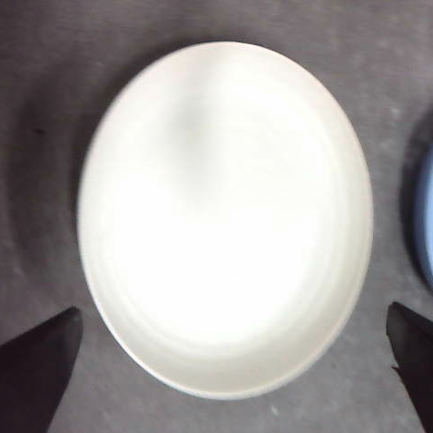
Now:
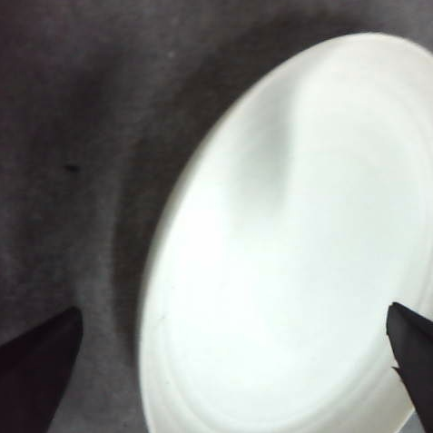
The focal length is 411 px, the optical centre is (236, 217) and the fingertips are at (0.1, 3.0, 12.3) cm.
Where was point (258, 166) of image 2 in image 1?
[182, 135]
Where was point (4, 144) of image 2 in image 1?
out of view
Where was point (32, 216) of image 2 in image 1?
[15, 160]
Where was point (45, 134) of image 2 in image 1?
[22, 111]
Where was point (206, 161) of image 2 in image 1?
[134, 118]
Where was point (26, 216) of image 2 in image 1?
[11, 160]
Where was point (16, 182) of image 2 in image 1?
[5, 139]
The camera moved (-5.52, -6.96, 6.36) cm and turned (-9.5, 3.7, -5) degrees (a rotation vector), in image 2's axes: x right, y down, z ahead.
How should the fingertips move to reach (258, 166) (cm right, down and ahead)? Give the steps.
Same point in image 1: (182, 135)
Lens distortion: small
Corrected for the turn = (182, 135) rotated by (9.5, -3.7, 5) degrees = (162, 54)
Disparity in y = 54 - 166 = -112 px
Pixels from centre = 54 - 217 = -163 px
Depth = (focal length * move down - pixels from centre * move ahead) / disparity = (411 * (-6.96) - (-163) * 6.36) / (-112) = (-2860.56 - (-1036.68)) / (-112) = -1823.88 / (-112) = 16.3 cm
Right of the camera = (x - centre x) * depth / focal length = (258 - 236) * 16.3 / 411 = 0.9 cm
Down from the camera = (y - centre y) * depth / focal length = (166 - 217) * 16.3 / 411 = -2.0 cm
Offset = (right, down, depth) - fingertips = (0.9, -2.0, 16.3) - (0.1, 3.0, 12.3) = (0.8, -5.0, 4.0) cm
Between the fingers? no
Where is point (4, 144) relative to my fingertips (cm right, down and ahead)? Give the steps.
Same point in image 1: out of view, so can't triangulate
Estimated depth: about 11.4 cm
Right of the camera = (x - centre x) * depth / focal length = (4 - 236) * 11.4 / 411 = -6.4 cm
Down from the camera = (y - centre y) * depth / focal length = (144 - 217) * 11.4 / 411 = -2.0 cm
Offset = (right, down, depth) - fingertips = (-6.4, -2.0, 11.4) - (0.1, 3.0, 12.3) = (-6.5, -5.0, -0.9) cm
Between the fingers? no
